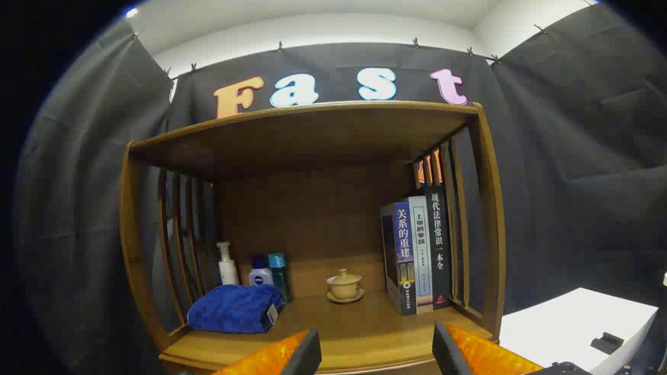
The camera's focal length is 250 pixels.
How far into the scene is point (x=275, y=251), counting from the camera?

0.651 m.

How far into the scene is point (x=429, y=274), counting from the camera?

0.422 m.

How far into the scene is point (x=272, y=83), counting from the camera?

1.050 m.

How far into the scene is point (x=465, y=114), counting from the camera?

0.344 m.

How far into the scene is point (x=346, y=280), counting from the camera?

0.535 m.

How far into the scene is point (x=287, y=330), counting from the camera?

0.395 m.

